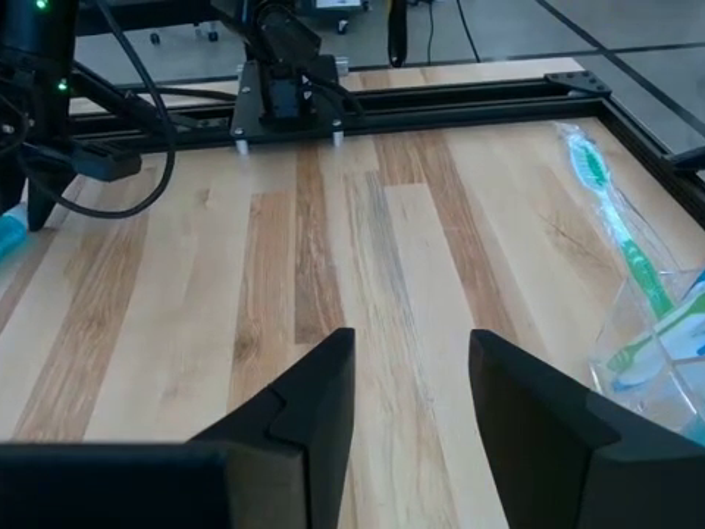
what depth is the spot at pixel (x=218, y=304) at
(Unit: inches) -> 14.7 in
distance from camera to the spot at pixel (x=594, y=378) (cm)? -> 31.1 cm
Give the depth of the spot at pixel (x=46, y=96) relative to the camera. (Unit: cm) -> 38.0 cm
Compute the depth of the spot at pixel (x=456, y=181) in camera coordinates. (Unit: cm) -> 47.7 cm
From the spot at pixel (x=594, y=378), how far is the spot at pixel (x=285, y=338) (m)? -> 0.214 m
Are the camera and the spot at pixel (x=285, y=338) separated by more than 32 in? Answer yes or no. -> no
